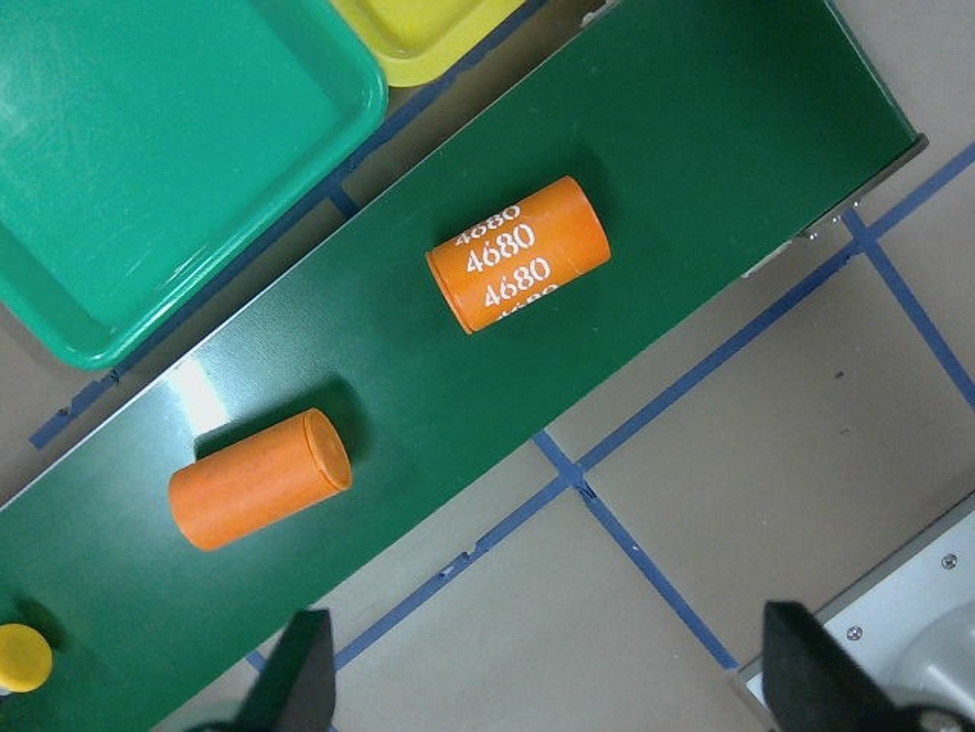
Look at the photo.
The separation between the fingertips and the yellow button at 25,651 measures 36.2 centimeters.
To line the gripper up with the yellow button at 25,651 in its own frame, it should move 26.7 centimeters left and 11.8 centimeters down.
